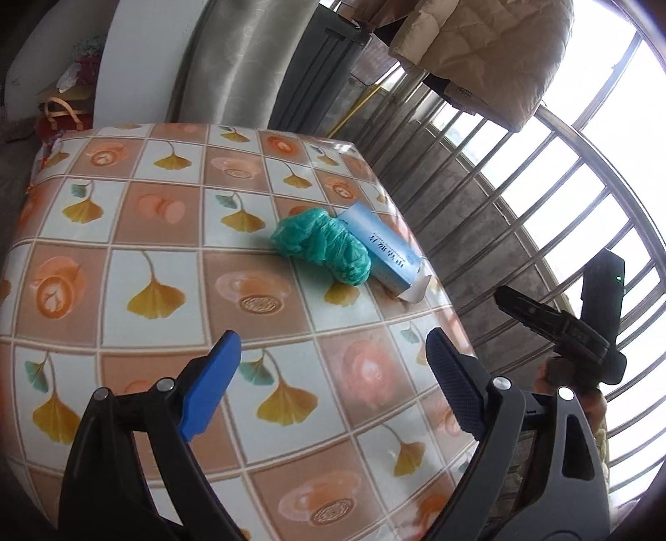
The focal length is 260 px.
Prompt: Let me know the depth of the opened light-blue cardboard box located at (384, 254). Answer in inches. Format: JSON
Response: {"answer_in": 12.6}

Prompt: Okay, how far behind the spot at pixel (310, 479) does the spot at pixel (393, 477) sit (inches)? Format: JSON
Response: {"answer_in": 1.0}

Prompt: Report the point-to-point distance between the spot at pixel (327, 249) and the crumpled green plastic bag located at (322, 246). Answer in inches. Format: JSON
Response: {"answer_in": 0.3}

Prompt: I want to know how far the patterned tablecloth located at (166, 249) is from the camera. Answer in inches. Format: JSON
Response: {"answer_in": 7.9}

Prompt: what is distance of the crumpled green plastic bag located at (322, 246) to the camera
Answer in inches. Format: JSON
Response: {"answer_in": 9.7}

Prompt: In three-dimensional space, how far apart are the opened light-blue cardboard box located at (384, 254) and the spot at pixel (492, 275) (inches)? Format: JSON
Response: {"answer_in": 32.7}

Prompt: Looking at this photo, is the spot at pixel (492, 275) or the spot at pixel (204, 442) farther from where the picture was taken? Format: JSON
Response: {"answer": "spot at pixel (492, 275)"}

